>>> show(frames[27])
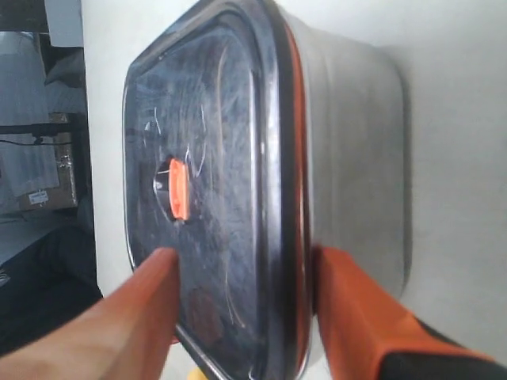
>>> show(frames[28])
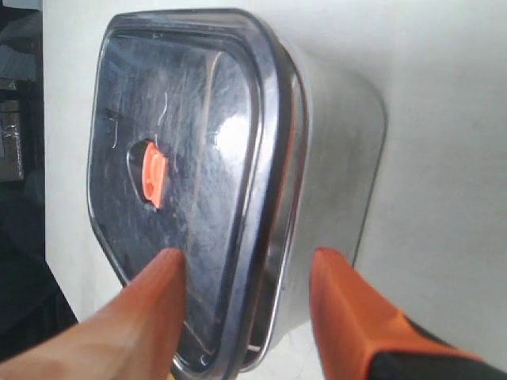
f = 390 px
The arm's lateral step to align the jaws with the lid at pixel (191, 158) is 0.02m to the left.
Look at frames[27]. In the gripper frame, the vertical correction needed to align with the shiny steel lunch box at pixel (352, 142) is 0.03m up.
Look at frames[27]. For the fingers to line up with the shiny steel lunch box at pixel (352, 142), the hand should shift 0.04m to the right.
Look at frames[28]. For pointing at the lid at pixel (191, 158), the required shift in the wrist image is up.
